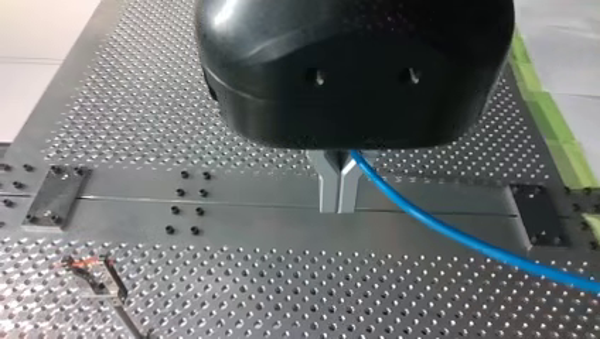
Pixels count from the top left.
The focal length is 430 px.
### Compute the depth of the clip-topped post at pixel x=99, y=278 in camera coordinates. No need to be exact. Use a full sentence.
The estimated depth of the clip-topped post at pixel x=99, y=278 from the camera is 35 cm.

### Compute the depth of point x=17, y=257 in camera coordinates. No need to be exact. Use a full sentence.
The estimated depth of point x=17, y=257 from the camera is 50 cm.

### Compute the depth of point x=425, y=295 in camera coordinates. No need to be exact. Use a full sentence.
The estimated depth of point x=425, y=295 from the camera is 49 cm.

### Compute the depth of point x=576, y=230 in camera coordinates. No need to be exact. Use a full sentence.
The estimated depth of point x=576, y=230 from the camera is 55 cm.

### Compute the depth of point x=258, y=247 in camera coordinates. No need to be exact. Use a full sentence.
The estimated depth of point x=258, y=247 from the camera is 52 cm.

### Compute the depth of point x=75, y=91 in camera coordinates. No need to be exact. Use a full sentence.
The estimated depth of point x=75, y=91 from the camera is 69 cm.

